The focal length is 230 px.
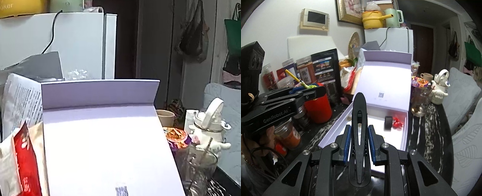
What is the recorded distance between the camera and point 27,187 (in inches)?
11.75

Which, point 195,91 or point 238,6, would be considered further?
point 195,91

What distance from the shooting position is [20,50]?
2.850 feet

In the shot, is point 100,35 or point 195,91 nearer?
point 100,35

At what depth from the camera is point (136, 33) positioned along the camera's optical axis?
150.87 inches

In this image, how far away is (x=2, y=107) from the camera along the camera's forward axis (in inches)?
19.62

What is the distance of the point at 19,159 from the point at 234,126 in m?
0.766

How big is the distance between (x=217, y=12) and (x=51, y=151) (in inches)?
76.62

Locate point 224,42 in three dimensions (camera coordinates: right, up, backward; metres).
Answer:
(0.880, 0.530, -1.824)

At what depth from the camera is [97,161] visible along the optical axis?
0.360m

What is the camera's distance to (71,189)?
319 mm

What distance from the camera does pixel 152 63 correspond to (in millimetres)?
3556

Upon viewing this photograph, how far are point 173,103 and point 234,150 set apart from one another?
81.58 inches

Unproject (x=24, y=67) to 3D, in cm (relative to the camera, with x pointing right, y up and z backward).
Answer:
(-21.8, 8.0, -49.9)

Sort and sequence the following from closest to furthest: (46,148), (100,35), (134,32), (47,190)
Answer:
(47,190)
(46,148)
(100,35)
(134,32)

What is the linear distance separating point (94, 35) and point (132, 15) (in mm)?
3037

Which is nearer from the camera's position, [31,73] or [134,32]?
[31,73]

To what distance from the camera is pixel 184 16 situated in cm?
281.4

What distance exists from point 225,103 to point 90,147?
0.718 metres

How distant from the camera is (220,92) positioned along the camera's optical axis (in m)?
0.935

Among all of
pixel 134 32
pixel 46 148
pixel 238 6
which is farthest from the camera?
pixel 134 32

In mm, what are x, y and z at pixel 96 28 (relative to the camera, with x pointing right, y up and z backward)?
(-99, 301, -948)

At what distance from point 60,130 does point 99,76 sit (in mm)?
633
